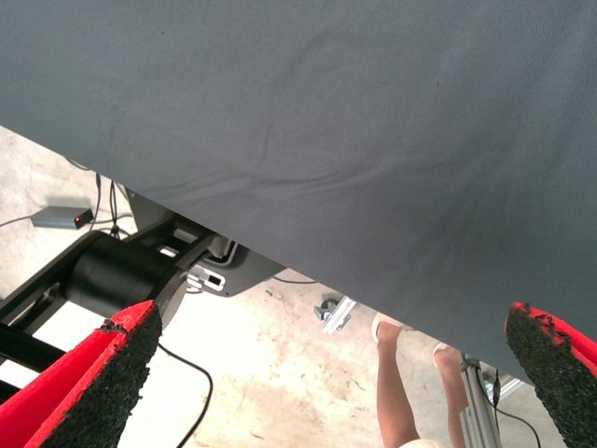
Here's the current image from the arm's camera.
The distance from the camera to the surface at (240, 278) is 97.3 cm.
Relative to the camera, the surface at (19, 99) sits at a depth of 28.1 cm.
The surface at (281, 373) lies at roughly 148.9 cm from the camera.
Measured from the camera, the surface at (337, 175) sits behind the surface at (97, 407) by 18.8 cm.
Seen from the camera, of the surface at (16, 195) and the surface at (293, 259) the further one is the surface at (16, 195).
